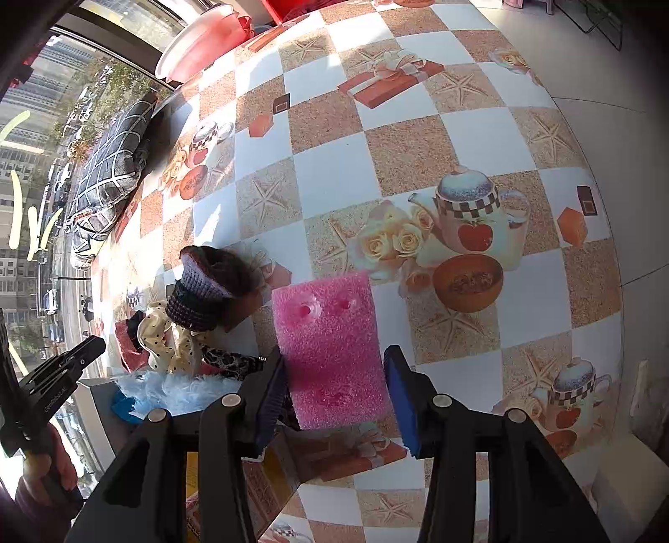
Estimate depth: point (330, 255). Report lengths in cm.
Looks like 19.7 cm.
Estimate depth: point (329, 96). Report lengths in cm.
Looks like 19.7 cm.
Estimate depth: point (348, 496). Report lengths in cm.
Looks like 19.0 cm.
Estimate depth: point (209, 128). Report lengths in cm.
Looks like 24.7 cm.
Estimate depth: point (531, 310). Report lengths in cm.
Looks like 14.8 cm.
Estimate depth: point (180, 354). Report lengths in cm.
Looks like 19.3 cm.
